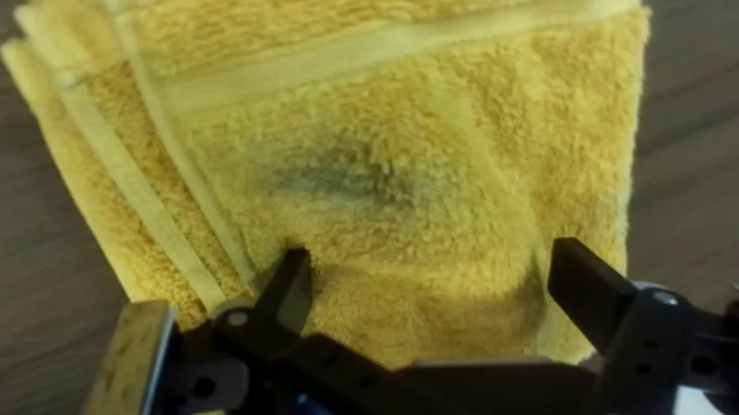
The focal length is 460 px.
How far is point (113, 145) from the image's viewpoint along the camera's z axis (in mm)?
121

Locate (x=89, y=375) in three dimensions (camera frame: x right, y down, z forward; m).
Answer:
(-0.093, 0.056, 0.151)

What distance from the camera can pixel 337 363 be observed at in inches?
3.43

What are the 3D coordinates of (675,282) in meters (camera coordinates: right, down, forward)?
(0.146, 0.036, 0.221)

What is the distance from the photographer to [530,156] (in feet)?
0.482

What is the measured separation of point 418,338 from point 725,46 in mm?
156

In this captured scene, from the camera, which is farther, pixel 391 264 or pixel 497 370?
pixel 391 264

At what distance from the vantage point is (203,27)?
0.115m

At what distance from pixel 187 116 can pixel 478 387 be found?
9.7cm

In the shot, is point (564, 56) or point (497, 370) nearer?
point (497, 370)

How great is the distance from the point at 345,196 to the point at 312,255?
0.074 feet

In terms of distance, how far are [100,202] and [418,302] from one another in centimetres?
10.1

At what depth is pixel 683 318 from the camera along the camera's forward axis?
10.3 centimetres

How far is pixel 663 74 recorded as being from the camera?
0.168 metres

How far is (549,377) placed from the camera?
0.088 m

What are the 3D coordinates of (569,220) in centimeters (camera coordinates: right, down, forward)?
(6.8, 0.4, 15.6)

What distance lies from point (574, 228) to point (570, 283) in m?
0.024

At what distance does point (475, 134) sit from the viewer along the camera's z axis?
13.9cm

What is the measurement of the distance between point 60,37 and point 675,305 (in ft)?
0.528

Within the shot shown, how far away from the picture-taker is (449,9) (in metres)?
0.126

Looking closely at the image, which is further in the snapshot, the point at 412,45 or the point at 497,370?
the point at 412,45
